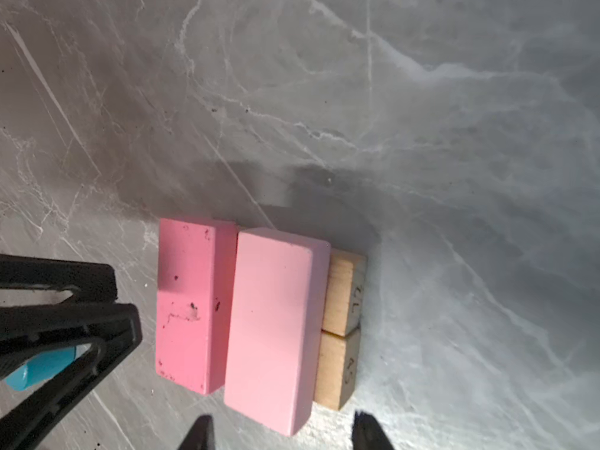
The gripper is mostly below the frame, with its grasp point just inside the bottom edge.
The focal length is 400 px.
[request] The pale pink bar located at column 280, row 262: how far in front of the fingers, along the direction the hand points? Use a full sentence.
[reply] The axial distance from the jaws to the pale pink bar located at column 280, row 262 is 4.6 centimeters.
